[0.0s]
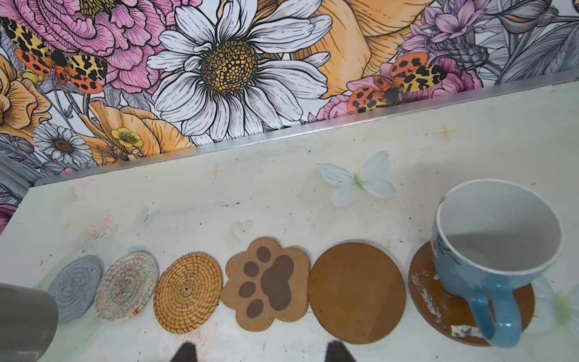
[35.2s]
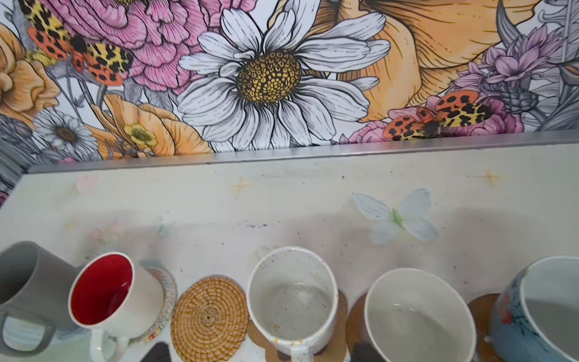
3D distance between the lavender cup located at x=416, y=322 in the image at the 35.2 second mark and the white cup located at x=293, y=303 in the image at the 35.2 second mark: 0.139 metres.
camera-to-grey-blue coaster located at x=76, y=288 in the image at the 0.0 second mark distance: 0.435 metres.
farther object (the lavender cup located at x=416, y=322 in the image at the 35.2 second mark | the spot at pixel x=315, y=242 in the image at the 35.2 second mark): The spot at pixel x=315, y=242 in the image at the 35.2 second mark.
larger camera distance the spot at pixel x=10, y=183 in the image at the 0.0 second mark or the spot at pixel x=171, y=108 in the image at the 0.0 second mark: The spot at pixel x=10, y=183 in the image at the 0.0 second mark.
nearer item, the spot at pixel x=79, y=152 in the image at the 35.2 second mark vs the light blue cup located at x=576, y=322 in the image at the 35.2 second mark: The light blue cup located at x=576, y=322 in the image at the 35.2 second mark.
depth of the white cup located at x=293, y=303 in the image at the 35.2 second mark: 0.355 metres.
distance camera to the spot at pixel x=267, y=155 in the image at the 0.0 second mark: 0.517 metres.
